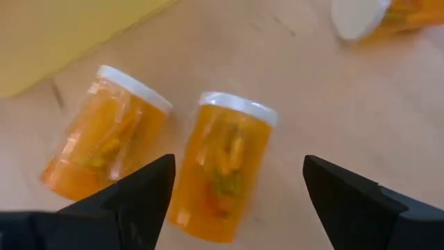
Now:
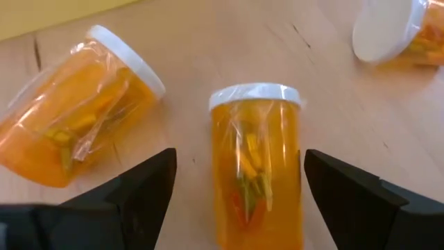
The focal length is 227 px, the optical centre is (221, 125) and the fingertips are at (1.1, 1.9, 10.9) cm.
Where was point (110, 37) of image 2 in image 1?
[117, 74]
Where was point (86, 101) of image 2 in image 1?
[110, 131]
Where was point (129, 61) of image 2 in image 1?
[138, 92]
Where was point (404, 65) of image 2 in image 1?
[384, 35]
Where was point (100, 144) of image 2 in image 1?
[128, 162]
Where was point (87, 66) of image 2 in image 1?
[105, 103]
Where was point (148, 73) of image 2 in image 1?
[156, 97]
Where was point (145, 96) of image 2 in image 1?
[156, 115]
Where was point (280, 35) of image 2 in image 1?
[264, 29]
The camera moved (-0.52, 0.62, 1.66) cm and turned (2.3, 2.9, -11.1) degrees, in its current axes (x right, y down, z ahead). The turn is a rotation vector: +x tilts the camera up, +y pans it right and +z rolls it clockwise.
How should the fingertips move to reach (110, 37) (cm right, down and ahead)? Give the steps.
Same point in image 1: (117, 74)
Lens distortion: small
Corrected for the turn = (117, 74) rotated by (-2.3, -2.9, 11.1) degrees = (115, 62)
Parallax in y = 62 - 37 = 25 px
Pixels from centre = 62 - 125 = -63 px
Depth = (focal length * move down - pixels from centre * move ahead) / parallax = (227 * 0.62 - (-63) * 1.66) / 25 = (140.74 - (-104.58)) / 25 = 245.32 / 25 = 9.8 cm
Right of the camera = (x - centre x) * depth / focal length = (110 - 221) * 9.8 / 227 = -4.8 cm
Down from the camera = (y - centre y) * depth / focal length = (37 - 125) * 9.8 / 227 = -3.8 cm
Offset = (right, down, depth) - fingertips = (-4.8, -3.8, 9.8) - (1.1, 1.9, 10.9) = (-5.9, -5.7, -1.1) cm
Would closing now pinch that exact spot? no
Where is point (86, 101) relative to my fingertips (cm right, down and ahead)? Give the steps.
Same point in image 1: (110, 131)
Lens distortion: small
Corrected for the turn = (110, 131) rotated by (-2.3, -2.9, 11.1) degrees = (96, 117)
Parallax in y = 117 - 101 = 16 px
Pixels from centre = 117 - 125 = -8 px
Depth = (focal length * move down - pixels from centre * move ahead) / parallax = (227 * 0.62 - (-8) * 1.66) / 16 = (140.74 - (-13.28)) / 16 = 154.02 / 16 = 9.6 cm
Right of the camera = (x - centre x) * depth / focal length = (86 - 221) * 9.6 / 227 = -5.7 cm
Down from the camera = (y - centre y) * depth / focal length = (101 - 125) * 9.6 / 227 = -1.0 cm
Offset = (right, down, depth) - fingertips = (-5.7, -1.0, 9.6) - (1.1, 1.9, 10.9) = (-6.8, -2.9, -1.3) cm
Would closing now pinch that exact spot? no
